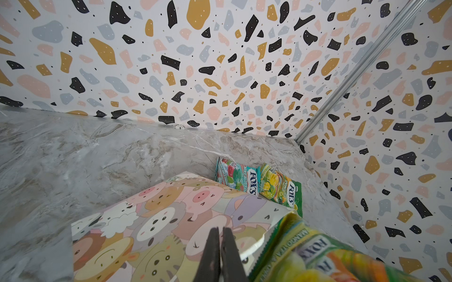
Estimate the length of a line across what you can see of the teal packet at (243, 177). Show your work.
Real size ≈ 14.5 cm
Edge pixels: (216, 168), (259, 183)
Size in the image = √((259 − 216)² + (183 − 168)²) = 46 px
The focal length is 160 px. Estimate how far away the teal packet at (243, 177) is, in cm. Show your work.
Distance = focal length × real size ÷ size in the image = 160 × 14.5 ÷ 46 = 50.4 cm
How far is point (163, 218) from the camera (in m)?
0.205
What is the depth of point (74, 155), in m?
0.394
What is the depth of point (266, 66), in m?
0.531
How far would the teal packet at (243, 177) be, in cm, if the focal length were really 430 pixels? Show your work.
Distance = focal length × real size ÷ size in the image = 430 × 14.5 ÷ 46 = 135.5 cm
